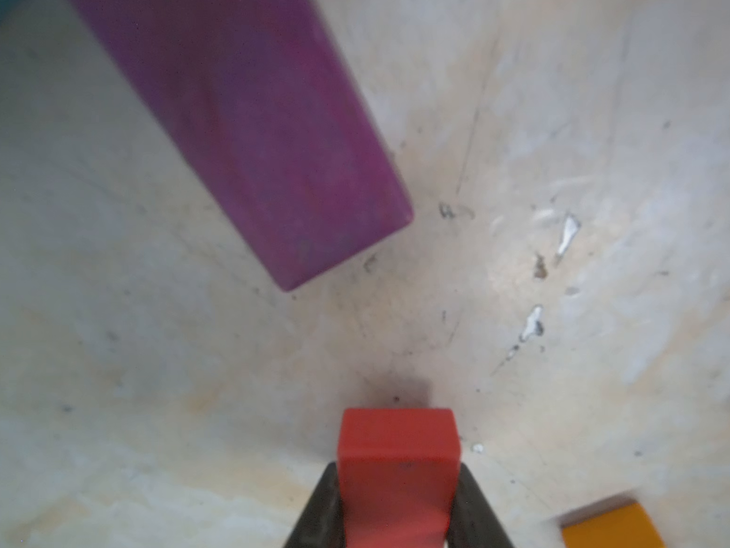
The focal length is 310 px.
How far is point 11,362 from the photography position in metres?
0.091

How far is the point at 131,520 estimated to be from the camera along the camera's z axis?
0.119 meters

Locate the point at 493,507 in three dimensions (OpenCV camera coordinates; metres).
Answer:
(0.044, 0.075, 0.102)

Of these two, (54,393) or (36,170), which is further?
(54,393)

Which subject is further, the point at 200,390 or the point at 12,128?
the point at 200,390

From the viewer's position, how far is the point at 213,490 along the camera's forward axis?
0.355 feet

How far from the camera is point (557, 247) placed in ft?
0.215

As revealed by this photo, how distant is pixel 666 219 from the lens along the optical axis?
61 mm

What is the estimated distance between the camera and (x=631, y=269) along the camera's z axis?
0.216 feet

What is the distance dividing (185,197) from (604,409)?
116mm

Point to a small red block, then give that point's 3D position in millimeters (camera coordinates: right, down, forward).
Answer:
(396, 472), at (7, 43, 70)

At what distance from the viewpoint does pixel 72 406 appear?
3.79 inches

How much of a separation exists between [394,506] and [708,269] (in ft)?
0.288

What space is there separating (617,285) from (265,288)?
81 mm

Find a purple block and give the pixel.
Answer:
(262, 141)

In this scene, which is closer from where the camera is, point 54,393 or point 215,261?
point 215,261

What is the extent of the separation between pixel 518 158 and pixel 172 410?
0.109 metres

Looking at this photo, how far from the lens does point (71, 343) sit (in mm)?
87

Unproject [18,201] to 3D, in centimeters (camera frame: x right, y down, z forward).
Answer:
(-7.2, -1.4, 7.2)
